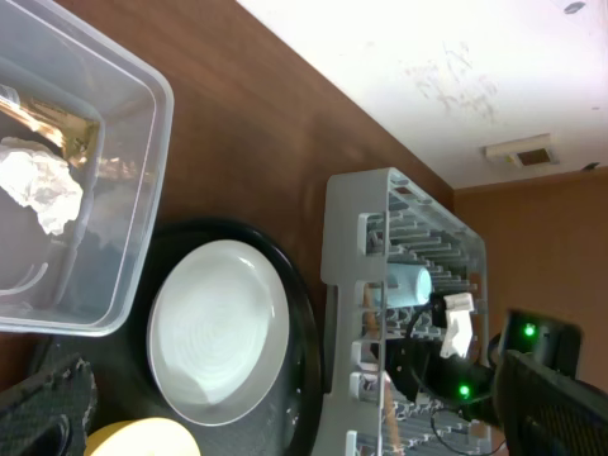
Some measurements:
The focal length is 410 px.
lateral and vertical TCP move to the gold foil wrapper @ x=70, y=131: left 6.9 inches, up 0.1 inches
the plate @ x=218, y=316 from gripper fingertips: 14.4 inches
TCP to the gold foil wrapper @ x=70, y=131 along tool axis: 9.6 inches
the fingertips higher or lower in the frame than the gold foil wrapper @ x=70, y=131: lower
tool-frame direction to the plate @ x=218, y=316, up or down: down
